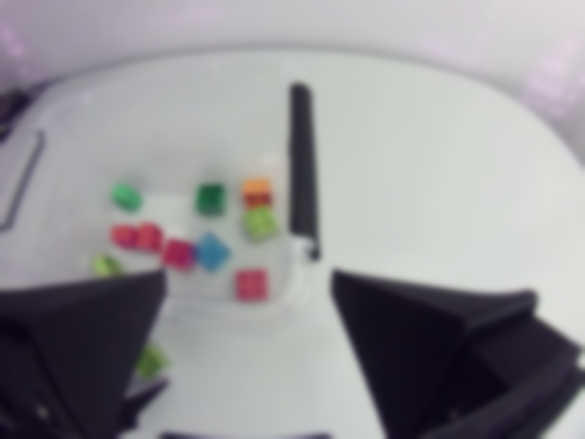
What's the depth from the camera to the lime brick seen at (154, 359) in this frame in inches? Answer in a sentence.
Looking through the camera, the lime brick seen at (154, 359) is about 9.8in away.
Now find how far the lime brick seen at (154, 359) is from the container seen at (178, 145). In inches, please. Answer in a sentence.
The distance separating the container seen at (178, 145) and the lime brick seen at (154, 359) is roughly 9.3in.
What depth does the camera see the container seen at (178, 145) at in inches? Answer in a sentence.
The distance between the camera and the container seen at (178, 145) comes out to 10.4in.
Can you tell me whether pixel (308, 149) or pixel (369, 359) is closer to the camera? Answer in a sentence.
From the camera's viewpoint, the closer of pixel (308, 149) and pixel (369, 359) is pixel (369, 359).
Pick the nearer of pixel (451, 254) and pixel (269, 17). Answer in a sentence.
Pixel (451, 254) and pixel (269, 17) differ in depth, and the closer of them is pixel (451, 254).
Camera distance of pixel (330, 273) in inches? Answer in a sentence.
From the lens, pixel (330, 273) is about 11.9in away.
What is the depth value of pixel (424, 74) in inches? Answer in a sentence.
From the viewpoint of this photo, pixel (424, 74) is 16.9in away.
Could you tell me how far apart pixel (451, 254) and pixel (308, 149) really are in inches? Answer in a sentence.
From pixel (451, 254) to pixel (308, 149) it is 10.2in.
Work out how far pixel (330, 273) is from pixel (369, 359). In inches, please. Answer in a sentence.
The distance of pixel (330, 273) from pixel (369, 359) is about 8.8in.
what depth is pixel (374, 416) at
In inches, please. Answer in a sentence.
Relative to the camera, pixel (374, 416) sits at a depth of 9.3in.
